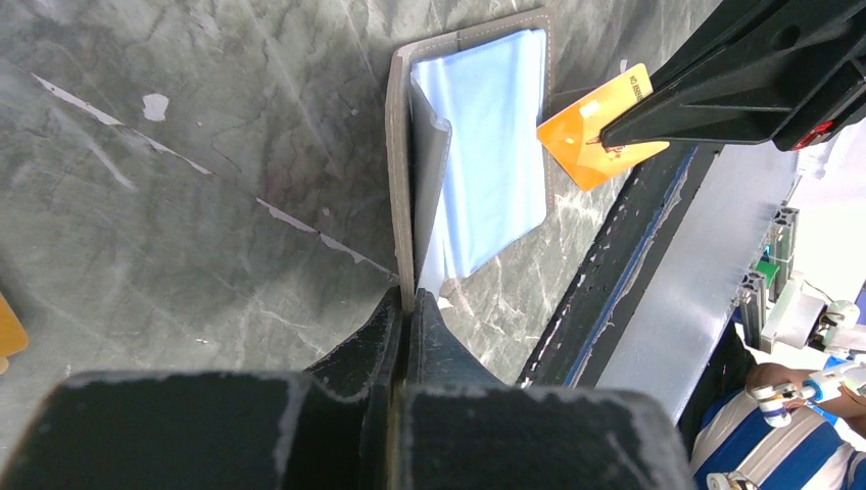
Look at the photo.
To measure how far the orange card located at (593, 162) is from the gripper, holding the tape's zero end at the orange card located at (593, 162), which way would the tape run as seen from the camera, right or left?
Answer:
Left.
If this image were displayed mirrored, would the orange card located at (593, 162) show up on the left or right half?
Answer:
Left.
